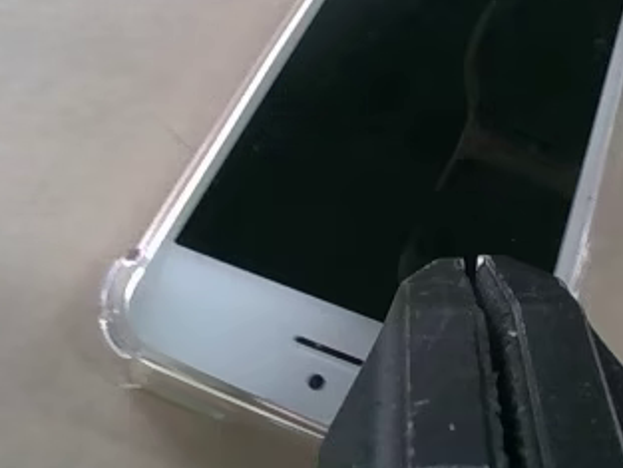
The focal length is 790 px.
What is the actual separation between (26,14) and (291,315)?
6.5 cm

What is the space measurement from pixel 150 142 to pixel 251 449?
0.154 ft

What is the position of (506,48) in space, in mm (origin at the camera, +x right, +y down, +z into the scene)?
(32, -30, 125)

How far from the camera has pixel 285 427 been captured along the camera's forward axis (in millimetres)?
92

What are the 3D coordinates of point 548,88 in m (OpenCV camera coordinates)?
(0.037, -0.023, 0.121)

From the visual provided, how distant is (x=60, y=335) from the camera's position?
100 mm

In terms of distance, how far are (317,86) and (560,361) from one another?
0.066 meters

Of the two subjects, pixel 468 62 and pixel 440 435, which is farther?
pixel 468 62

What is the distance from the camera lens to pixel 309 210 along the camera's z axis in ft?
0.354

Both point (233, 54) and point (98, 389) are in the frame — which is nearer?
point (98, 389)

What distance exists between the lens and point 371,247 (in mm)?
105

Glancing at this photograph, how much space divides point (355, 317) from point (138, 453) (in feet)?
0.099

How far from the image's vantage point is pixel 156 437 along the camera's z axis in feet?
0.306

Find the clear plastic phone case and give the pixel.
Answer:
[124,311]

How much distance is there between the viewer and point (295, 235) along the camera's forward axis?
10.6cm

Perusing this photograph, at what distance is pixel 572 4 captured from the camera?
0.131 m

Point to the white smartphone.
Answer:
(403, 116)

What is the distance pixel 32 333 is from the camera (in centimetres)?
9.9
